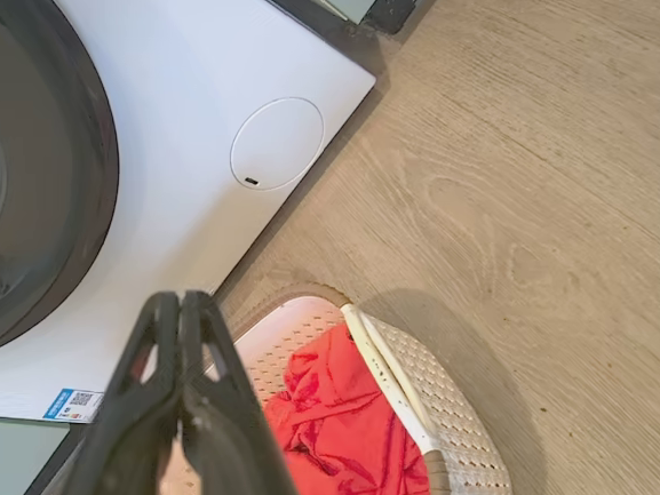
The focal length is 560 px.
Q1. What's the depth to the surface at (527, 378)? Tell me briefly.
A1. Close to 0.494 meters.

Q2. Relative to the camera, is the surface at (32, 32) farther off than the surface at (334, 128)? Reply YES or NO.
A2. NO.

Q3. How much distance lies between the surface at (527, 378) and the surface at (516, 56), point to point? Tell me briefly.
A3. Close to 0.290 meters.

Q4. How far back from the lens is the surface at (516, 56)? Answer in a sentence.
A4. The depth is 0.573 meters.

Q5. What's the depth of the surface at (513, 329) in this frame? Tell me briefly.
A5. 0.512 meters from the camera.

